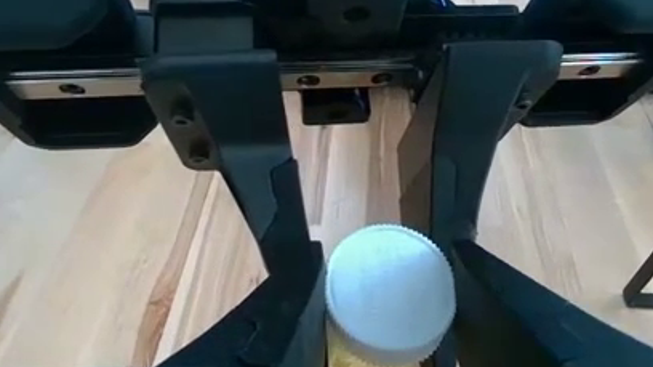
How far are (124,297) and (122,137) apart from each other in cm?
20.9

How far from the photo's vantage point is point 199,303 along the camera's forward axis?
33.0cm

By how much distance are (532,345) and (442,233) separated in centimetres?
5.8

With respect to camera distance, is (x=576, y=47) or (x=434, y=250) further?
(x=576, y=47)

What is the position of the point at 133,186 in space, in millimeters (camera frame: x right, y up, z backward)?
(-146, -2, -397)

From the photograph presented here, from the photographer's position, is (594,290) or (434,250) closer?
(434,250)

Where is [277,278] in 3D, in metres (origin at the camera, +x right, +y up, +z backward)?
(-0.008, -0.016, -0.087)

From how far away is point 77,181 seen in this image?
400mm

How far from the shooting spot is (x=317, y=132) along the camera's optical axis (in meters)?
0.439

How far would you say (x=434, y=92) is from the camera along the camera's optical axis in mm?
124

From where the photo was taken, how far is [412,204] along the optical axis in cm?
13.8

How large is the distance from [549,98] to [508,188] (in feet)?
0.853

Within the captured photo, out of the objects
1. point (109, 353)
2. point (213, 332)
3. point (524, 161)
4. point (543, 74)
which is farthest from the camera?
point (524, 161)

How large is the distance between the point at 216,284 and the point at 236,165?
232mm

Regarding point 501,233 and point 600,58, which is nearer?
point 600,58

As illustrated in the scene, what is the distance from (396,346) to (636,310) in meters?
0.304

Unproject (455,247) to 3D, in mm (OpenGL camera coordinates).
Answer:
(25, -13, -102)

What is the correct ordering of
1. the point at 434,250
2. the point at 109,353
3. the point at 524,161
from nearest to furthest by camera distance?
the point at 434,250 < the point at 109,353 < the point at 524,161

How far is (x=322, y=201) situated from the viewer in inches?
15.22

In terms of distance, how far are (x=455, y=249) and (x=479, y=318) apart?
0.069ft

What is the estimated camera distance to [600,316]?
0.321m

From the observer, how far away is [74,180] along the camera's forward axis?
402mm

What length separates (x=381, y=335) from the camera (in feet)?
0.296
